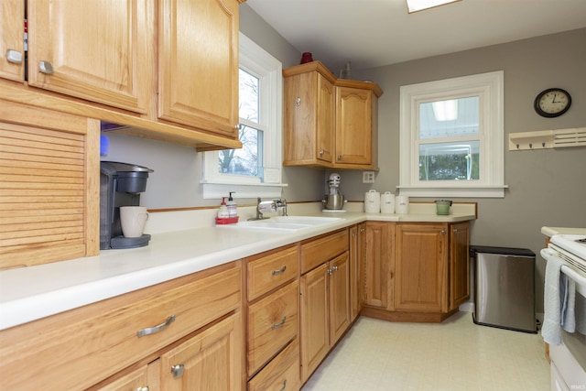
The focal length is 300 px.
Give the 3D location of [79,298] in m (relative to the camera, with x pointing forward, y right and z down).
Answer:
(0.59, -0.42, 0.21)

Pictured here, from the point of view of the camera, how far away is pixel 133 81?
1014 millimetres

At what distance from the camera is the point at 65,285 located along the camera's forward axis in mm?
611

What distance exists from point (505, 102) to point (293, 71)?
1.93m

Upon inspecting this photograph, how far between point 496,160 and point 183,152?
2675mm

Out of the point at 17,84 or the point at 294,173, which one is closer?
the point at 17,84

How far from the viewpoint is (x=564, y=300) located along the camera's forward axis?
4.00ft

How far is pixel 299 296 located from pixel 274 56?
189 centimetres

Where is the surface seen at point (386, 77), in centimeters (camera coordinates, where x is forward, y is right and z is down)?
(313, 98, -124)

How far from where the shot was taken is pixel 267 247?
1.20 metres

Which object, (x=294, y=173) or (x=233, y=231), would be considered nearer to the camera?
(x=233, y=231)

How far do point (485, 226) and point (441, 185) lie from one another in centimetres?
53

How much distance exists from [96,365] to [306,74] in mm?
2339

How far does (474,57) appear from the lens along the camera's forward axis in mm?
2795

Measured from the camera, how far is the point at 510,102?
267 centimetres

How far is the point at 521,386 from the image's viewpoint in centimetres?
167

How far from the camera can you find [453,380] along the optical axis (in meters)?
1.73

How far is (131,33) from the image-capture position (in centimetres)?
100

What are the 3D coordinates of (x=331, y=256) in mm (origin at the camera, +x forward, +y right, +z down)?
(1871, 244, 384)

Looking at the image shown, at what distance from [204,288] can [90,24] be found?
0.85 m

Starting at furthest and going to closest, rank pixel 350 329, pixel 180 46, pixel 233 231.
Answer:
1. pixel 350 329
2. pixel 233 231
3. pixel 180 46

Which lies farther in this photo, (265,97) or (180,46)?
(265,97)

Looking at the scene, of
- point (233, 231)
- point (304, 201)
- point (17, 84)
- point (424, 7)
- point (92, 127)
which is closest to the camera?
point (17, 84)
